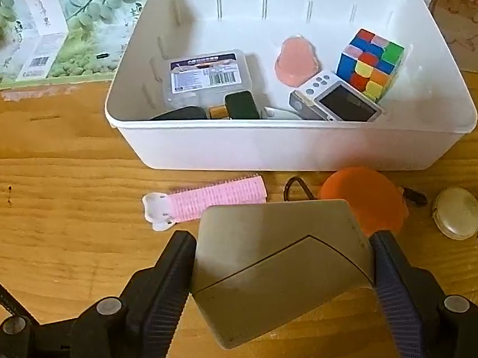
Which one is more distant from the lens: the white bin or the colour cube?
The white bin
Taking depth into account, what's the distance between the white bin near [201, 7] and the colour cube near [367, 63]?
22.6 centimeters
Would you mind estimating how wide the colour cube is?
5.5 centimeters
